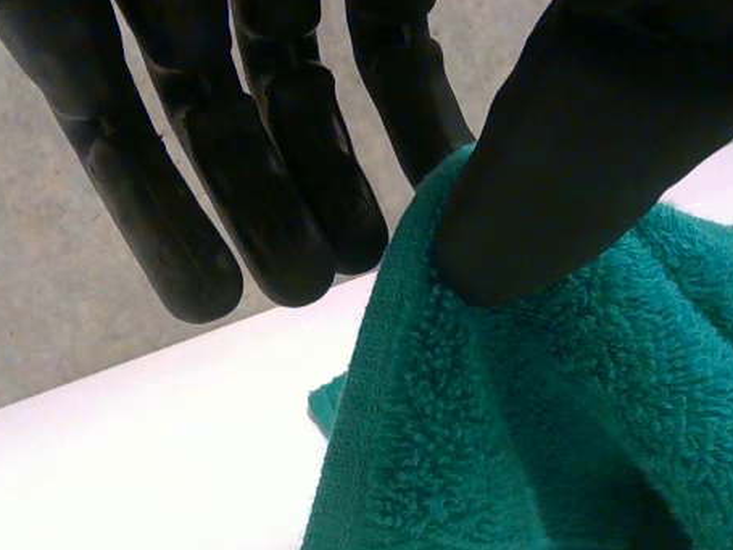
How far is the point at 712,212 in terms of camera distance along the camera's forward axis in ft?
2.094

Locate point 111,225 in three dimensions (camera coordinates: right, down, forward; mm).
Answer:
(-257, -50, 640)

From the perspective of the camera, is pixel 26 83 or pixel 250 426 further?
pixel 26 83

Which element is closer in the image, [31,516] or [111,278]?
[31,516]

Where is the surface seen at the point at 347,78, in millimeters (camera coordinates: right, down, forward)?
(-21, -214, 704)

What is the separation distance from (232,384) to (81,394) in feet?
0.584

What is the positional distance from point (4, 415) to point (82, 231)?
194 mm

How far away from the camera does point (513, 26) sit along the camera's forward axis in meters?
0.768

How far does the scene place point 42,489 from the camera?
435 millimetres

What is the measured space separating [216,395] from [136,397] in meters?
0.091

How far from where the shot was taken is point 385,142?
28.91 inches

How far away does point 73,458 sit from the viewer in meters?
0.471

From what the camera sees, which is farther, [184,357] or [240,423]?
[184,357]

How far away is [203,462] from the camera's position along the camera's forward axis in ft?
1.382

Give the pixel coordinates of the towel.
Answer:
[575, 468]

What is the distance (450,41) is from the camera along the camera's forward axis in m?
0.742

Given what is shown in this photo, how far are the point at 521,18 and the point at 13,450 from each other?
70.6 centimetres

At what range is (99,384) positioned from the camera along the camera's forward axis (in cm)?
61.8
